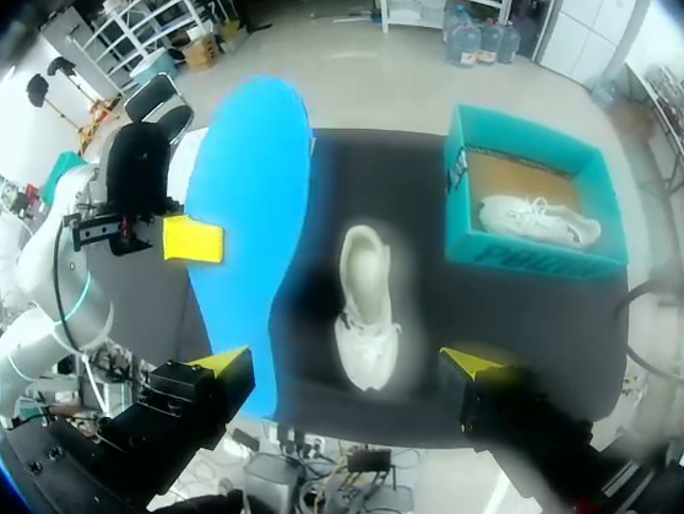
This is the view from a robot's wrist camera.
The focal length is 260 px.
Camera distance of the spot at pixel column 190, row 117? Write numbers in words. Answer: one thousand eighty-two millimetres
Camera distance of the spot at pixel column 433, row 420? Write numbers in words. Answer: four hundred eleven millimetres
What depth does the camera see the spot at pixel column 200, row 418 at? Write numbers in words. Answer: sixty-two millimetres
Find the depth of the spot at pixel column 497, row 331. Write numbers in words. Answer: four hundred thirty-six millimetres
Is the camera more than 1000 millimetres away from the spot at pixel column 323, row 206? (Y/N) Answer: N
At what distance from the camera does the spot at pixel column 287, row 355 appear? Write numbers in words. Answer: four hundred eighty-eight millimetres
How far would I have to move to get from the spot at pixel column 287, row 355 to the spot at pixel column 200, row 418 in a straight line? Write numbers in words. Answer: four hundred fifty-four millimetres
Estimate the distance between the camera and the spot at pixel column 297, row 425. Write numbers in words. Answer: four hundred forty-six millimetres
